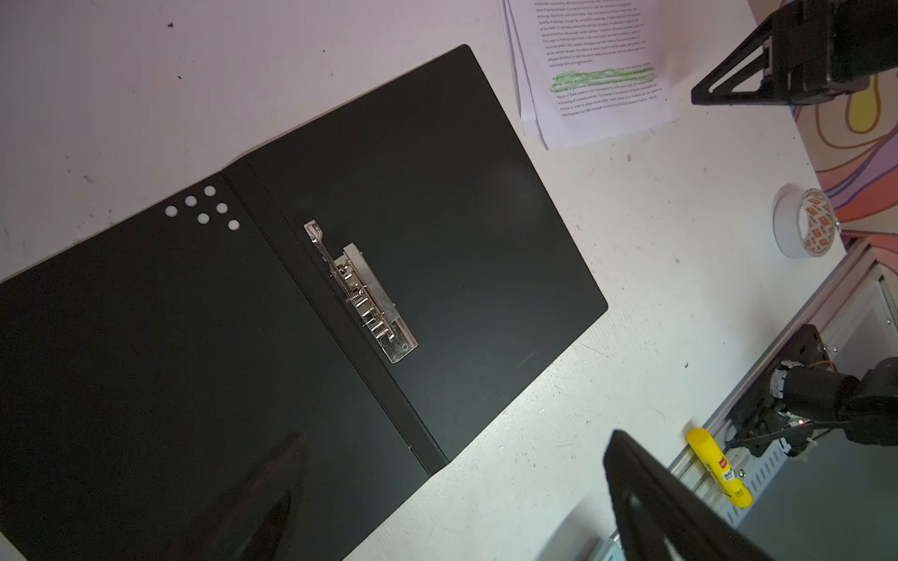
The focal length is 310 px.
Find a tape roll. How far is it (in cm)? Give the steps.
Pixel: (806, 225)
Endpoints: (802, 192), (809, 257)
Size in the image = sqrt((809 - 802)**2 + (257 - 192)**2) = 65 px
Physical size ~ 8.4 cm
Distance = focal length * physical size / size in the image = 310 * 8.4 / 65 = 40.1 cm
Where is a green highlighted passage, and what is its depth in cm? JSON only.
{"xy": [568, 80], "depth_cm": 35.2}
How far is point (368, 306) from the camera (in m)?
0.280
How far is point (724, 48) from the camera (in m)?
0.428
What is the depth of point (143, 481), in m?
0.232
